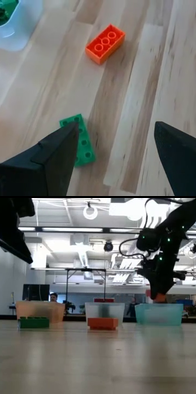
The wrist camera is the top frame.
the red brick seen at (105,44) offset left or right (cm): left: 0.8
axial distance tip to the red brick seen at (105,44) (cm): 19.4
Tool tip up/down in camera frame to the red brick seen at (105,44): up
